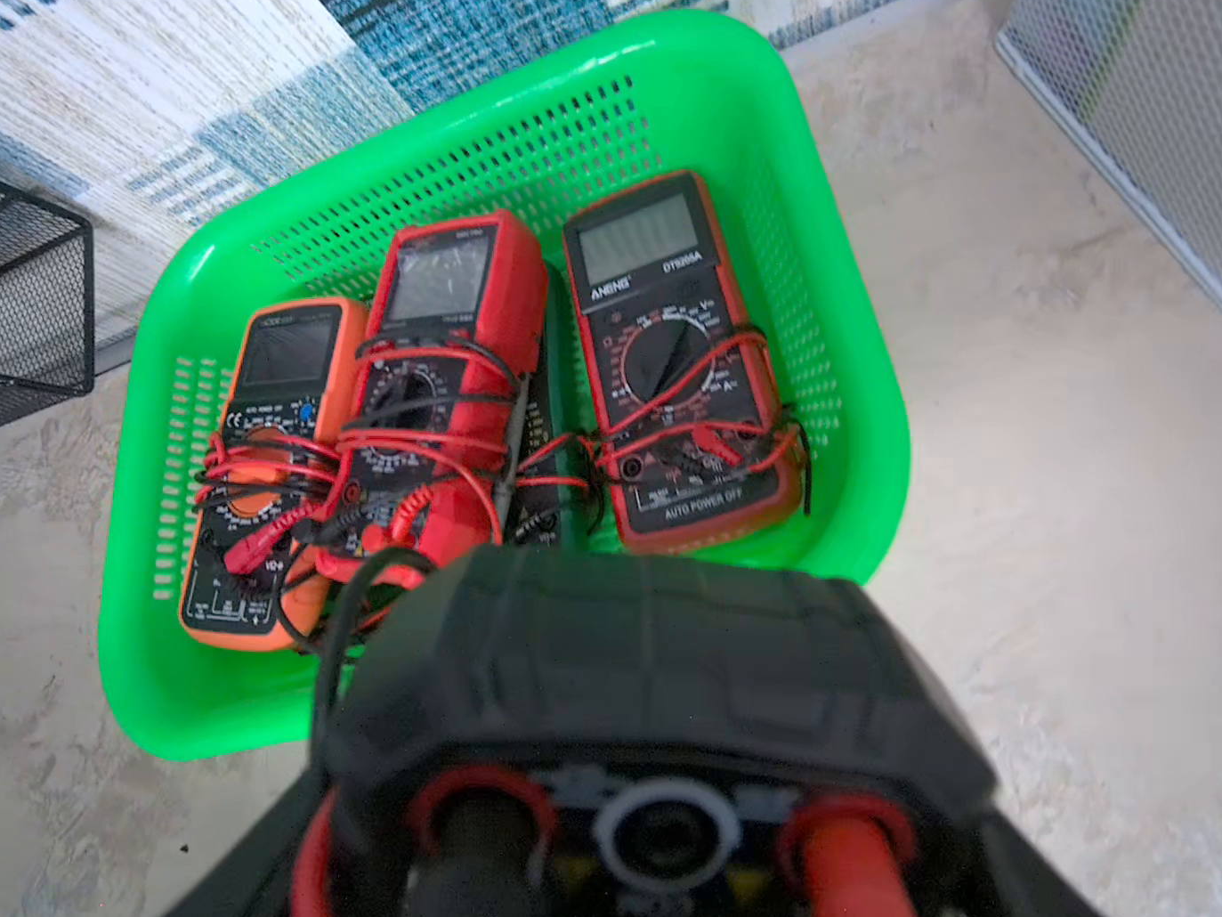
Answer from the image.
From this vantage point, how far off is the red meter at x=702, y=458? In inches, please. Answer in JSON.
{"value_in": 10.9}

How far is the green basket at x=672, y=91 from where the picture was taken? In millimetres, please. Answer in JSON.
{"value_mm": 304}

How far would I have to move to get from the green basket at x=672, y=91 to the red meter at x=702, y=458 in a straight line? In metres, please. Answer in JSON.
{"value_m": 0.173}

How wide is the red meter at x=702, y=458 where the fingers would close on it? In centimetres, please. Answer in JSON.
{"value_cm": 9.0}

